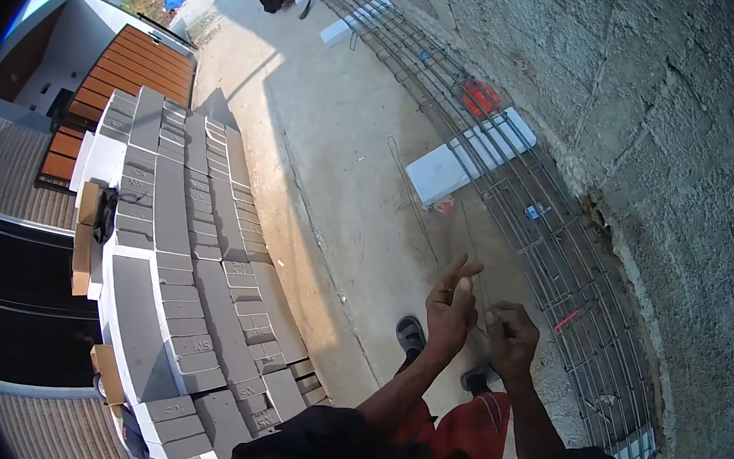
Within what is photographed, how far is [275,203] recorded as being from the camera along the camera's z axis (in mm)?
1732

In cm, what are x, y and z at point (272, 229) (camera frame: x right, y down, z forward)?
(-59.5, -0.5, 169.0)

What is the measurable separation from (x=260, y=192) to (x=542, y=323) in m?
1.829

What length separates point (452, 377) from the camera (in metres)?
1.081

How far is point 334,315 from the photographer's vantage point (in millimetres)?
1418

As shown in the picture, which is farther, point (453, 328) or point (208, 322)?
point (208, 322)

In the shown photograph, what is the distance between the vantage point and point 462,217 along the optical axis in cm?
118.2

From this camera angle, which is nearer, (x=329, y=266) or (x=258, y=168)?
(x=329, y=266)

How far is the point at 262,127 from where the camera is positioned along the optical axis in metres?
1.940

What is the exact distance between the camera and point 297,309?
4.965ft

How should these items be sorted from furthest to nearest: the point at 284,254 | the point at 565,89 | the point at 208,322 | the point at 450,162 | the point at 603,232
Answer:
the point at 284,254 > the point at 450,162 > the point at 208,322 > the point at 603,232 > the point at 565,89

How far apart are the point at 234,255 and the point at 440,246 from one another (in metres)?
1.072

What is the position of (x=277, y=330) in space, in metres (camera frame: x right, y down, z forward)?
(-0.478, 0.527, 1.353)

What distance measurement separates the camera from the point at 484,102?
116.5 centimetres

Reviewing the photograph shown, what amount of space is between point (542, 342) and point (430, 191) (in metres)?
0.847

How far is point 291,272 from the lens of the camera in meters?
1.587

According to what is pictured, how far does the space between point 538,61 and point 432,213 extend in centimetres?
80.9

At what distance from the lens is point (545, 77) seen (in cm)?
68.6

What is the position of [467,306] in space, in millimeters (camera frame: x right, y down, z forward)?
(125, 97, 324)

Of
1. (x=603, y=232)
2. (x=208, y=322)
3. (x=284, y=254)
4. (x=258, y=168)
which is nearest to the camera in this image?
(x=603, y=232)

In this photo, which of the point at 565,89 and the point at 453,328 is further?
the point at 565,89

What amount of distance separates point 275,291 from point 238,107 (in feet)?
5.897

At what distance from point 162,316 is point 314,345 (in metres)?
0.850
